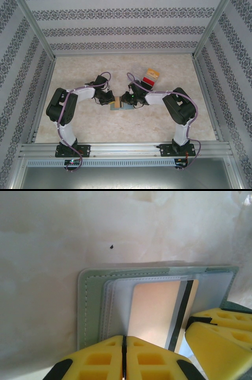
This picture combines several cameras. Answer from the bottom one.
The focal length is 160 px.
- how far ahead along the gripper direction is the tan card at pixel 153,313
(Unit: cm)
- 1.7 centimetres
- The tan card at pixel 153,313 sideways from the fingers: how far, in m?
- 0.019 metres right
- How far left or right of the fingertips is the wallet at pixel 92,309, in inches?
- 0.6 inches left
